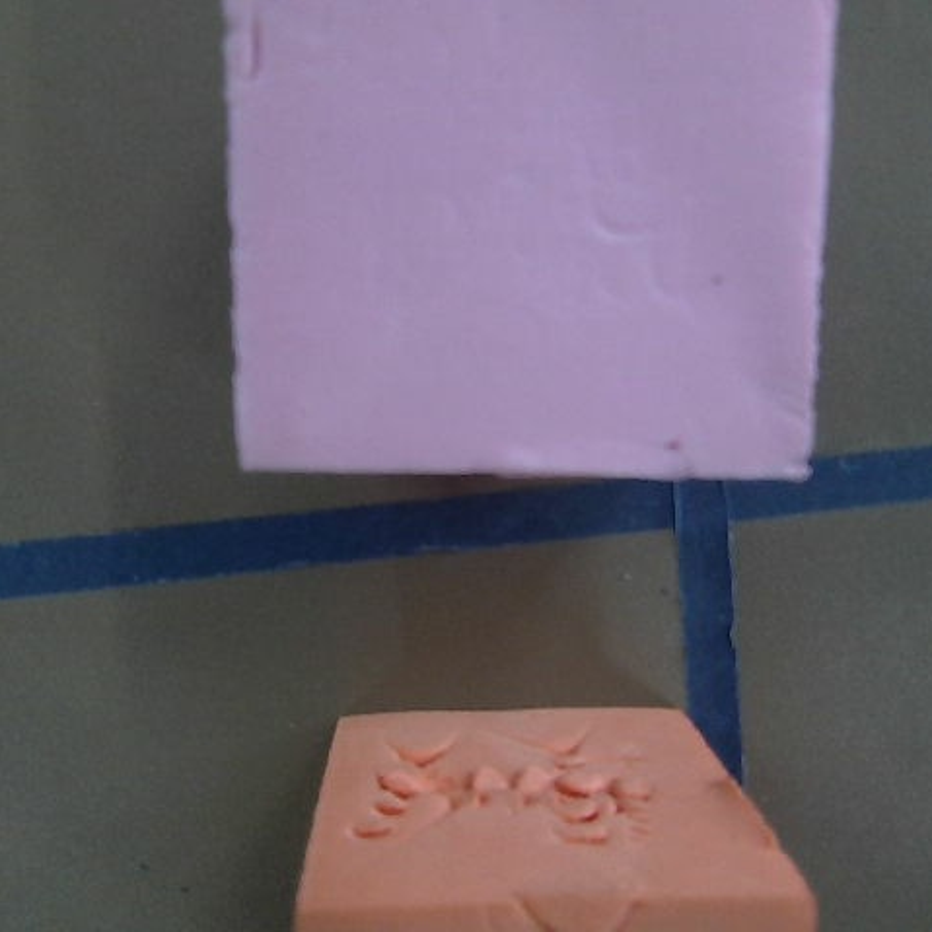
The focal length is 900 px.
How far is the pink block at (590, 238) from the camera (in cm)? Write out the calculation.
True size: about 6.1 cm
Edges: (234, 238), (822, 238)
Size in pixels = 822 - 234 = 588 px
Depth = focal length * true size / size in pixels = 900 * 6.1 / 588 = 9.3 cm
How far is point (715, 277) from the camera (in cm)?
9.5
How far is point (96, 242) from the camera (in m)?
0.15
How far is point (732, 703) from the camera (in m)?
0.17
